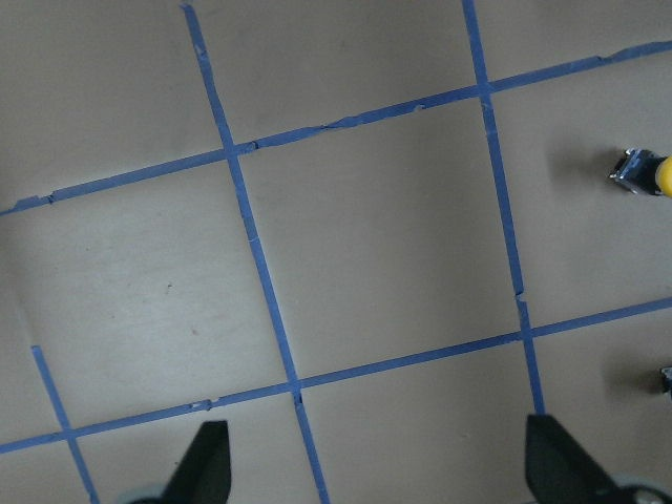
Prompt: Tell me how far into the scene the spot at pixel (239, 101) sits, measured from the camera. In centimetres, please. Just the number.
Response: 44.5

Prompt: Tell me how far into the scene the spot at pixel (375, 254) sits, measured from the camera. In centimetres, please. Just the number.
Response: 47.2

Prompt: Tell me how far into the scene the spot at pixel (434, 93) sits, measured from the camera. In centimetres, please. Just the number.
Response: 44.1

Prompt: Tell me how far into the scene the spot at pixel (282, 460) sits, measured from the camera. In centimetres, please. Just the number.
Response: 51.8

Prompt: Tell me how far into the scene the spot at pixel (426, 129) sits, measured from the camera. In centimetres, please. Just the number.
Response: 44.7

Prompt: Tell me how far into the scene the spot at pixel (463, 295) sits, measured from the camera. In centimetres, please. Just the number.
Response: 47.9

